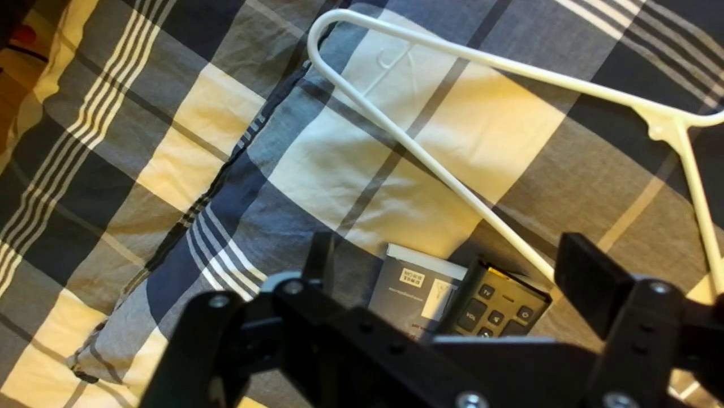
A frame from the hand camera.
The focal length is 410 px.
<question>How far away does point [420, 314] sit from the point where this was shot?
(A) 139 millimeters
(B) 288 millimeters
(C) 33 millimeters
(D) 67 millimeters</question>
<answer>(B)</answer>
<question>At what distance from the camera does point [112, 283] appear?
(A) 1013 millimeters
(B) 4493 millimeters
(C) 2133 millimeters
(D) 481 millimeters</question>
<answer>(D)</answer>
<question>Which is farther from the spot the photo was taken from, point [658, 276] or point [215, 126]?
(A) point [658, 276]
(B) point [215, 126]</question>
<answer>(B)</answer>
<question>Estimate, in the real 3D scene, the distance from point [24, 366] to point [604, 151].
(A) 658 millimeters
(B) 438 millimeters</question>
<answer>(A)</answer>
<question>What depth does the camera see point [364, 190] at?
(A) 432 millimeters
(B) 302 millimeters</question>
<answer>(B)</answer>
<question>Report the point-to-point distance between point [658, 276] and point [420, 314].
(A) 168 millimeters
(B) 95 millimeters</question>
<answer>(A)</answer>
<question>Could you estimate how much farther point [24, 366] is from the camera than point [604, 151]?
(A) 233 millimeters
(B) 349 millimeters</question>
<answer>(A)</answer>
